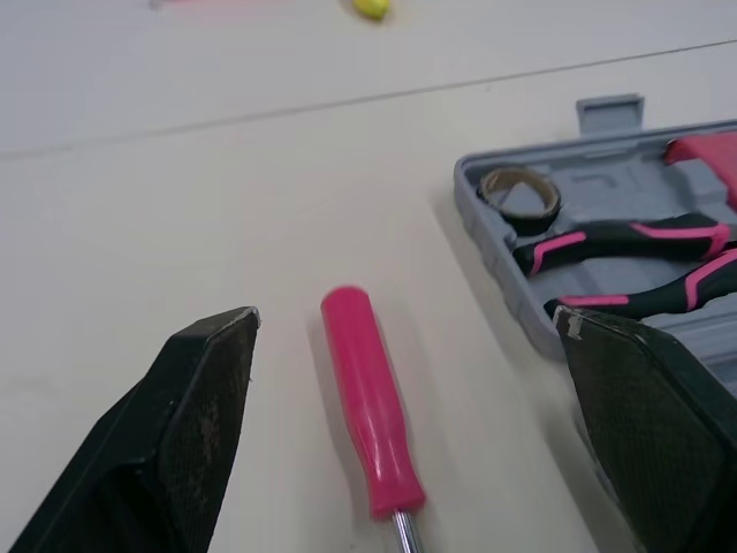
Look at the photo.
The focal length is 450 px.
sensor-to-open grey tool case at (x=491, y=248) distance - 8.1 inches
point (x=462, y=501) distance from viewpoint - 5.9 inches
the tape roll at (x=518, y=194) to the pink-handled screwdriver at (x=369, y=403) straight line - 5.5 inches
nearer of the tape roll at (x=518, y=194) and the pink-handled screwdriver at (x=369, y=403) - The pink-handled screwdriver
depth reading for point (x=2, y=407) - 6.6 inches
which farther point (x=369, y=455) or point (x=466, y=298) - Point (x=466, y=298)
farther from lens, point (x=577, y=319) or point (x=669, y=348) - Point (x=577, y=319)
